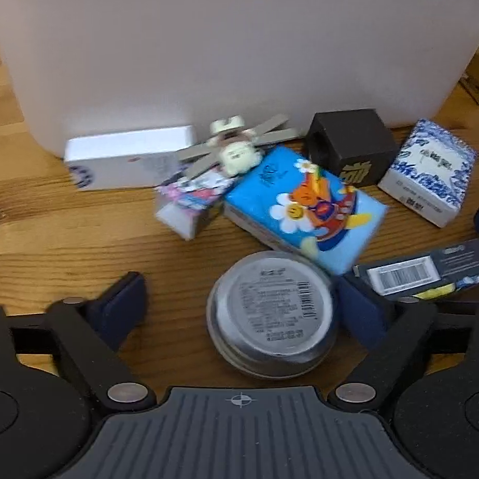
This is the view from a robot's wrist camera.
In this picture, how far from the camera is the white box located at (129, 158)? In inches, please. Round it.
7 inches.
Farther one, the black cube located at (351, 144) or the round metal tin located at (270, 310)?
The black cube.
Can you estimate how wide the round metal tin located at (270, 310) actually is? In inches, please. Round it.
2 inches.
